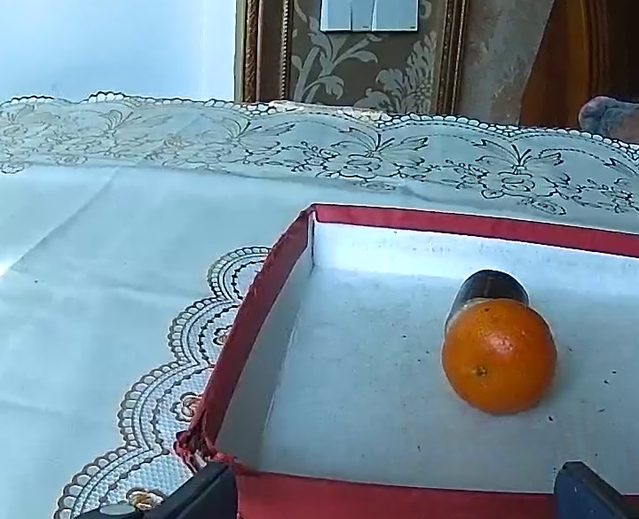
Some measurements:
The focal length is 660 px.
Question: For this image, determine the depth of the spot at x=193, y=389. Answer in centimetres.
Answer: 25.6 cm

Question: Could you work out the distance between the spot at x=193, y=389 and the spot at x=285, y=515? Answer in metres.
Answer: 0.089 m

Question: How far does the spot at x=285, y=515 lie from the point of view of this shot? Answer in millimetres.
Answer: 179 mm

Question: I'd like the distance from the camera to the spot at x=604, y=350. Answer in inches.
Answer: 11.2 in

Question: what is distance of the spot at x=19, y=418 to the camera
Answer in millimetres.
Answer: 234 mm

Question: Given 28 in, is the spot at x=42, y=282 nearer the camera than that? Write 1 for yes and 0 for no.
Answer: 1

